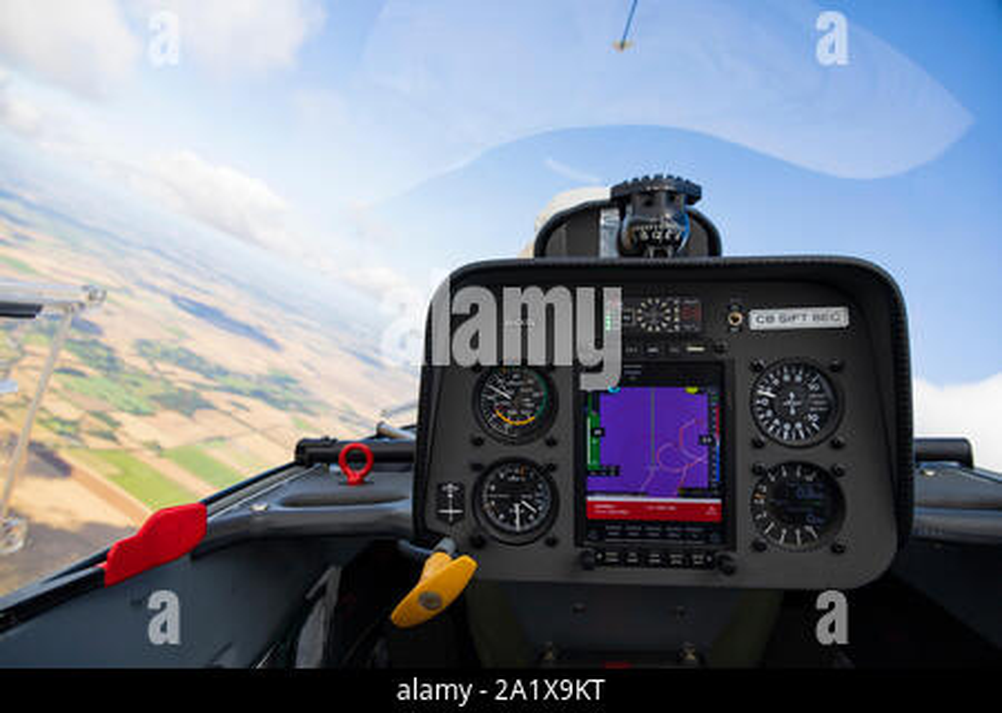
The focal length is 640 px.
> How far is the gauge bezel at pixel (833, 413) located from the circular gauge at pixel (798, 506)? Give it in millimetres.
69 mm.
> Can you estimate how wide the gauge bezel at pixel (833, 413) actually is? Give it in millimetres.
62 mm.
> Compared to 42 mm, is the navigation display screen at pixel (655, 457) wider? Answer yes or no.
Yes.
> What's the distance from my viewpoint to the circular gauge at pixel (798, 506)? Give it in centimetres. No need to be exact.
44 cm.
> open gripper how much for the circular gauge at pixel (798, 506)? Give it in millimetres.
62 mm.
